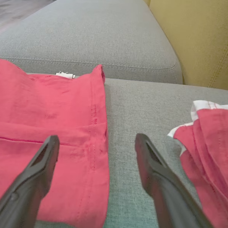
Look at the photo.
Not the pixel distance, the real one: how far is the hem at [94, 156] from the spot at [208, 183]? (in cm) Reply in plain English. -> About 9.0 cm, straight-line.
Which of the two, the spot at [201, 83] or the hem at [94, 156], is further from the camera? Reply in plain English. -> The spot at [201, 83] is further away.
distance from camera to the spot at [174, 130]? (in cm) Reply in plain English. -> Roughly 18.4 cm from the viewpoint.
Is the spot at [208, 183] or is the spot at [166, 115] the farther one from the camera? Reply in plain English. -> The spot at [166, 115], I'd say.
